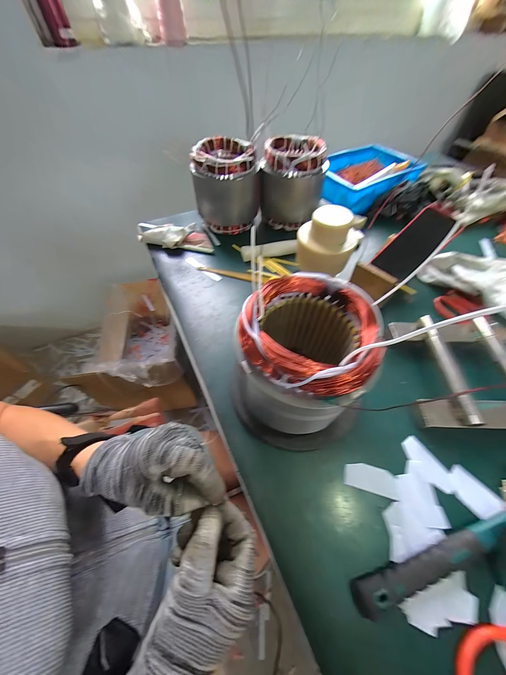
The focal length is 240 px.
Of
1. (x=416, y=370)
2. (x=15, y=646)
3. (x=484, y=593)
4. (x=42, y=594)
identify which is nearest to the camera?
(x=15, y=646)

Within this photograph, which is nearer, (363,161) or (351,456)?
(351,456)

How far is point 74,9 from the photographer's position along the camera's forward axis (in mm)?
610

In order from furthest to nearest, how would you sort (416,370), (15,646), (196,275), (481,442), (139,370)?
1. (139,370)
2. (196,275)
3. (416,370)
4. (481,442)
5. (15,646)

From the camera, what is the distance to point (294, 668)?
0.67 meters

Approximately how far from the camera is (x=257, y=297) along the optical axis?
0.25 metres

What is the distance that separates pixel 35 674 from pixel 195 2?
3.985 feet

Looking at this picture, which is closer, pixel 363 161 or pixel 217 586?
pixel 217 586

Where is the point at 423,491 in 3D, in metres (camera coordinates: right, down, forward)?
(0.213, 0.192, 0.295)

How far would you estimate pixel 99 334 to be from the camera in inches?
47.86

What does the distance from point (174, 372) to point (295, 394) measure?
0.59m

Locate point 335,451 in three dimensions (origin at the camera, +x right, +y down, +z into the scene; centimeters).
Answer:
(11.2, 15.4, 32.1)

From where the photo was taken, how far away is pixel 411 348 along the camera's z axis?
0.41m

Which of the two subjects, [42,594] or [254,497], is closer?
[42,594]

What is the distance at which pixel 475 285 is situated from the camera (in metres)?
0.47

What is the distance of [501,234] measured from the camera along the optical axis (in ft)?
1.97

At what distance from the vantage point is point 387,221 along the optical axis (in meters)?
0.64

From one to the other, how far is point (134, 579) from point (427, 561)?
347mm

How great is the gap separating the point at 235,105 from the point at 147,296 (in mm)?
737

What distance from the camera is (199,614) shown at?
16.9 centimetres

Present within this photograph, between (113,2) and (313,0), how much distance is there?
0.60 meters

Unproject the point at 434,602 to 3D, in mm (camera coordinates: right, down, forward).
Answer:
(184, 268, 240)

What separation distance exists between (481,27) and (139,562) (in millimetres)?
2199
